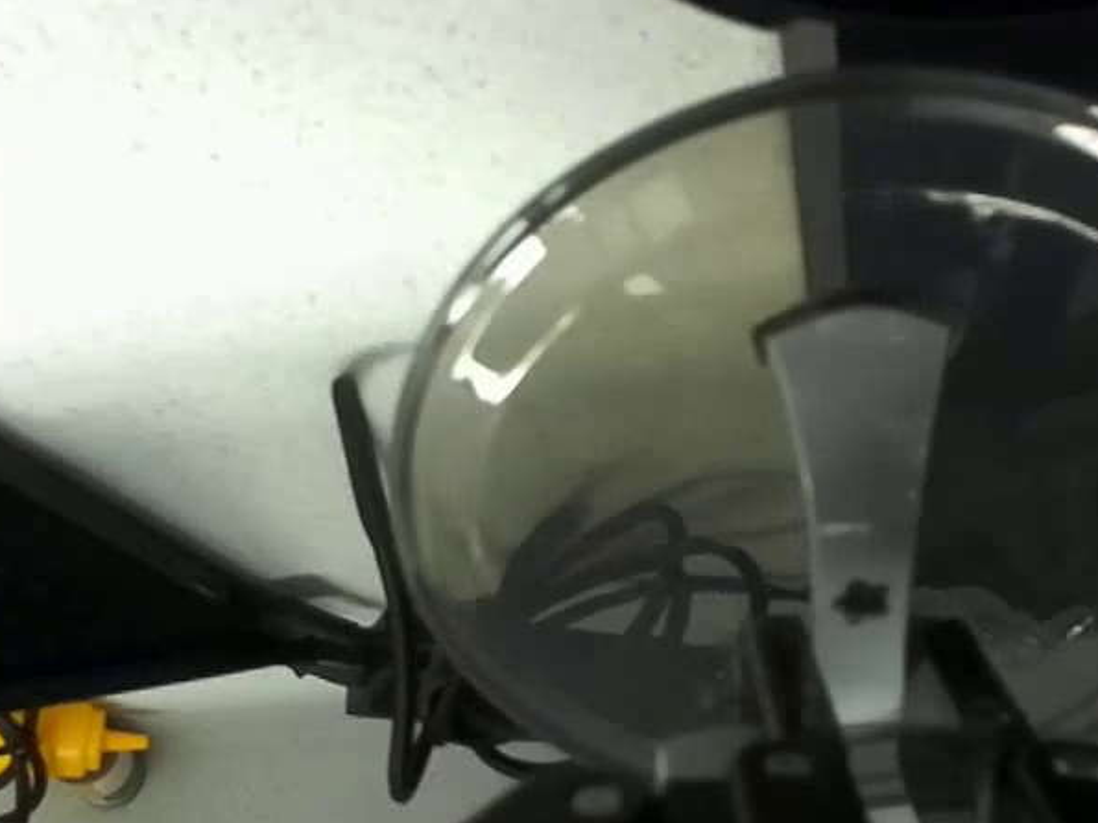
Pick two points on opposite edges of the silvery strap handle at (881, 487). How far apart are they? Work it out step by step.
Real span ≈ 4.2 cm
Opposite edges: (850, 306), (909, 649)
Span in pixels = √((909 − 850)² + (649 − 306)²) = 348 px
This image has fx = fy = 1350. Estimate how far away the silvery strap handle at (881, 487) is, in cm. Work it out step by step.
Distance = focal length × real span ÷ span in pixels = 1350 × 4.2 ÷ 348 = 16.3 cm
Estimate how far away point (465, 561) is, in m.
0.187
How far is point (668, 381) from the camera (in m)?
0.172
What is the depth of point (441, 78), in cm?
27.0
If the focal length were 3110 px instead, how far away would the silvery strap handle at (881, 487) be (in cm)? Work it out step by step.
Distance = focal length × real span ÷ span in pixels = 3110 × 4.2 ÷ 348 = 37.5 cm
